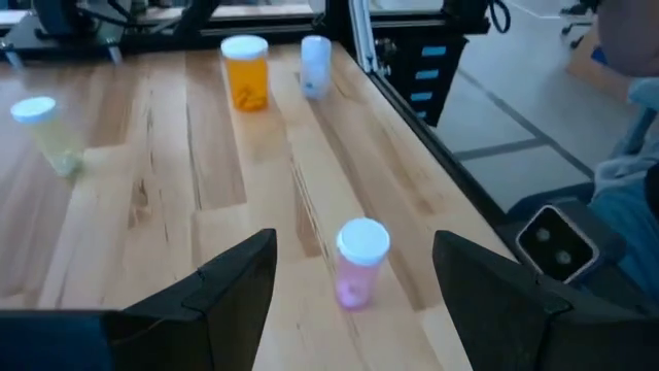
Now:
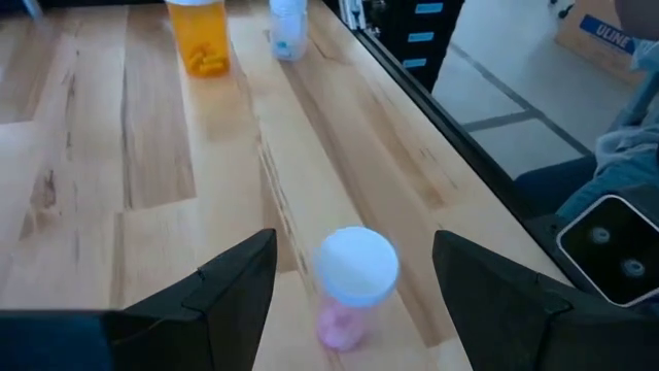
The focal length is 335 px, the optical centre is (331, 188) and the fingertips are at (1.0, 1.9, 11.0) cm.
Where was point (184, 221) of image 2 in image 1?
[239, 219]
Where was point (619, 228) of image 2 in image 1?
[555, 230]
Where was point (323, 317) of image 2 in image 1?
[340, 286]
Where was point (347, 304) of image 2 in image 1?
[356, 275]
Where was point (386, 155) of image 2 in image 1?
[390, 174]
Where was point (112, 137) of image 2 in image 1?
[183, 156]
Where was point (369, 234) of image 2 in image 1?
[372, 225]
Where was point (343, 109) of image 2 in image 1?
[357, 138]
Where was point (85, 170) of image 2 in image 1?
[166, 180]
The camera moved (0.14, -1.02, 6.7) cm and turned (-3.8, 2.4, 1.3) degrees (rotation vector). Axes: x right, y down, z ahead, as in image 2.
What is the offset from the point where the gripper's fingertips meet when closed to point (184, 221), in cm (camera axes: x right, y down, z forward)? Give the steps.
In image 1: (239, 219)
Lens distortion: small
Without the rotation = (239, 219) rotated by (3.8, -2.4, -1.3) degrees = (225, 199)
Shift in x = 225 - 184 = 41 px
Pixels from centre = 225 - 331 = -106 px
Depth = (focal length * move right - pixels from centre * move ahead) / shift = (335 * 0.14 - (-106) * 6.7) / 41 = (46.9 - (-710.2)) / 41 = 757.1 / 41 = 18.5 cm
Right of the camera = (x - centre x) * depth / focal length = (184 - 331) * 18.5 / 335 = -8.1 cm
Down from the camera = (y - centre y) * depth / focal length = (221 - 188) * 18.5 / 335 = 1.8 cm
From the fingertips = (right, down, depth) - fingertips = (-8.1, 1.8, 18.5) - (1.0, 1.9, 11.0) = (-9.1, -0.1, 7.5) cm
Between the fingers? no
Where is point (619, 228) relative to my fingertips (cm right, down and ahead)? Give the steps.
In image 1: (555, 230)
Lens distortion: small
Without the rotation = (555, 230) rotated by (3.8, -2.4, -1.3) degrees = (535, 202)
Shift in x = 535 - 619 = -84 px
Pixels from centre = 535 - 331 = 204 px
Depth = (focal length * move right - pixels from centre * move ahead) / shift = (335 * 0.14 - 204 * 6.7) / (-84) = (46.9 - 1366.8) / (-84) = -1319.9 / (-84) = 15.7 cm
Right of the camera ≈ 13.7 cm
Down from the camera ≈ 1.9 cm
From the fingertips = (right, down, depth) - fingertips = (13.7, 1.9, 15.7) - (1.0, 1.9, 11.0) = (12.7, 0.0, 4.7) cm
Between the fingers? no
